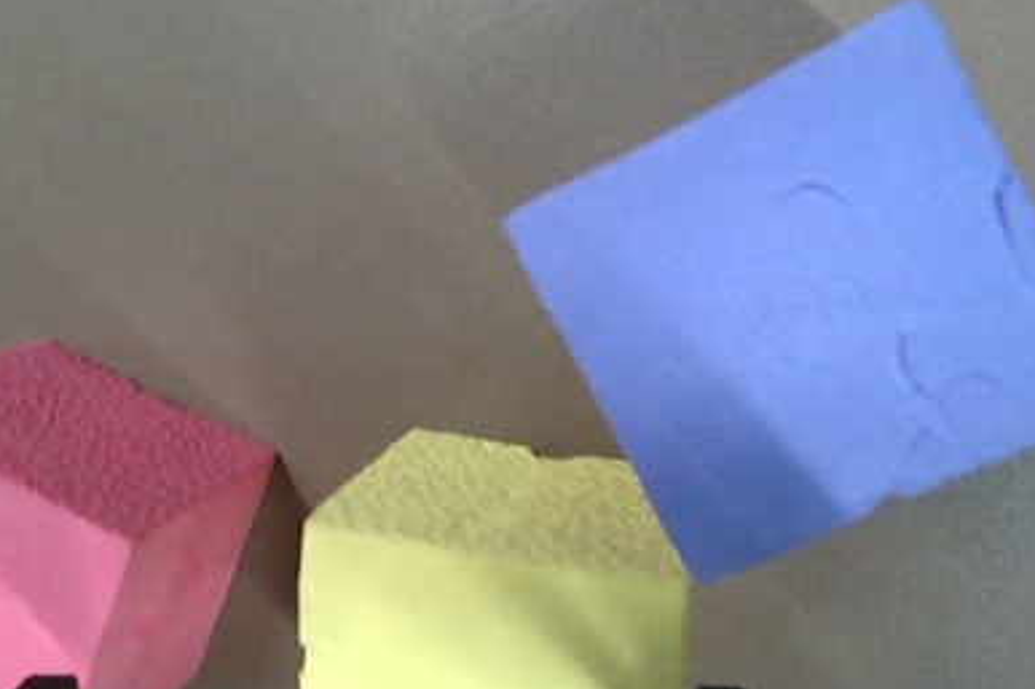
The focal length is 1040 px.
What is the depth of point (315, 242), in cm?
21.3
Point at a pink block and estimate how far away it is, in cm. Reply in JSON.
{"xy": [25, 516], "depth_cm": 17.2}
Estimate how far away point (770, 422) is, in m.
0.14
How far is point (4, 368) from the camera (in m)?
0.21
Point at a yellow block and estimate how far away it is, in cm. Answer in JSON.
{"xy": [494, 591], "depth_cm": 15.4}
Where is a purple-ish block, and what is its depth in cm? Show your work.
Position in the image: (805, 296)
Edge pixels: (609, 417), (1027, 198)
Apparent size = √((1027 − 609)² + (417 − 198)²) = 472 px
Physical size ≈ 6.0 cm
Distance from the camera = focal length × physical size / apparent size = 1040 × 6.0 / 472 = 13.2 cm
